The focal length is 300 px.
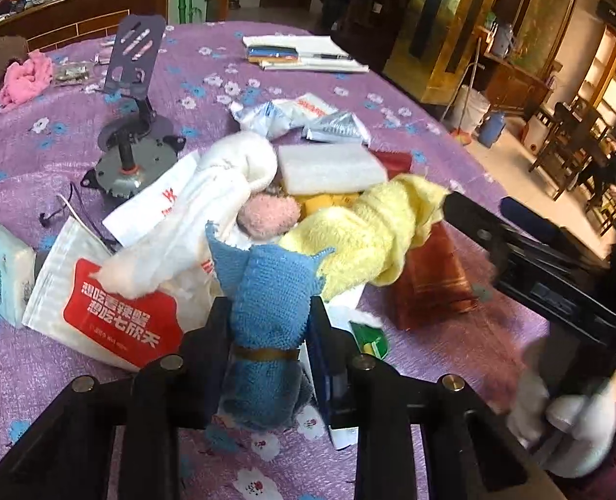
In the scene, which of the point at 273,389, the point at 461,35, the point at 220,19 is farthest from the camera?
the point at 461,35

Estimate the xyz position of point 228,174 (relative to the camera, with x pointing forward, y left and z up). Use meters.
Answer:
(0.155, 0.042, 0.041)

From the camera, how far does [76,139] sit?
227mm

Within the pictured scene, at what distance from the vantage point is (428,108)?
189.7 centimetres

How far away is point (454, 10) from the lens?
1.30 meters

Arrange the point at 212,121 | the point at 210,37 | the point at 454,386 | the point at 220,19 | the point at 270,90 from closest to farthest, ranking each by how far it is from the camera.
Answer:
the point at 454,386, the point at 212,121, the point at 270,90, the point at 210,37, the point at 220,19

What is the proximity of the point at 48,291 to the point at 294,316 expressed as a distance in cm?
14.3

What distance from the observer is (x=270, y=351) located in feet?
0.33

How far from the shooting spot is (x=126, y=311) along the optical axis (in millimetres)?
126

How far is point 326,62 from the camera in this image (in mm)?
439

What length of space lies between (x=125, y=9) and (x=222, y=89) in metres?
0.87

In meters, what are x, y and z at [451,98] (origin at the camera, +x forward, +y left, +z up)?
(1.895, -1.129, 1.113)

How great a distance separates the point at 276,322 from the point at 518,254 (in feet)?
0.34

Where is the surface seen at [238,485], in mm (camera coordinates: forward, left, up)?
(121, 31, -127)

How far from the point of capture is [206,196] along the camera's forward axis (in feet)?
0.47

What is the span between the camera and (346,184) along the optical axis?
0.22m

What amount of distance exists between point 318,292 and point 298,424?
0.09 metres

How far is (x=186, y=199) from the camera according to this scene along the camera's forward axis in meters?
0.14

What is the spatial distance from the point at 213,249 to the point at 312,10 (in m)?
4.79

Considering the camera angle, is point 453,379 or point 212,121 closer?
point 453,379

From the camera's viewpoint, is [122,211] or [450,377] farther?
[122,211]

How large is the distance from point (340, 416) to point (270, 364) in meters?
0.04
